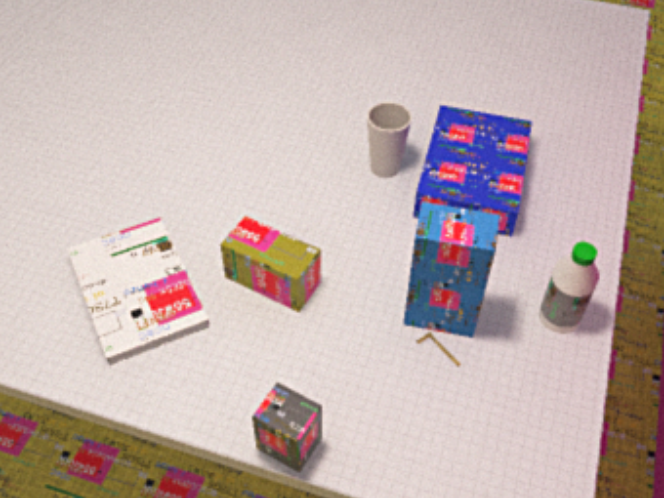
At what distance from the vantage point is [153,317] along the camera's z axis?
41.86 inches

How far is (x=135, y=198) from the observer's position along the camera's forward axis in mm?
1231

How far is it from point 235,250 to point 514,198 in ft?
1.38

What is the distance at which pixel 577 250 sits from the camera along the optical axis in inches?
38.71

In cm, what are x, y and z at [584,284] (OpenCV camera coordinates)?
(32.0, 4.4, 99.6)

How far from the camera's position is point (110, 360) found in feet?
3.39

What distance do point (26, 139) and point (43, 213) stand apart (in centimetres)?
18.1

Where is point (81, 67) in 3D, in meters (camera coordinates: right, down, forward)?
(-0.460, -0.333, 1.440)

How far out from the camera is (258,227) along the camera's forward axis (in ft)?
3.59

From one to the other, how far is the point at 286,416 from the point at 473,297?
285mm

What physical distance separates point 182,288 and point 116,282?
0.09m

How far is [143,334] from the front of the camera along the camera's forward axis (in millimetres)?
1045

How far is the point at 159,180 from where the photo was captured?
1.26m

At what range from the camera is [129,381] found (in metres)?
1.02

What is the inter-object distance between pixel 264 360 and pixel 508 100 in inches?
26.42

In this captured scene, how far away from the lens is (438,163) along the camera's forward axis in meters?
1.21

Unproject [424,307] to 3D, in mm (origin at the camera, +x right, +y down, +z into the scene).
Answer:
(123, 77, 1040)
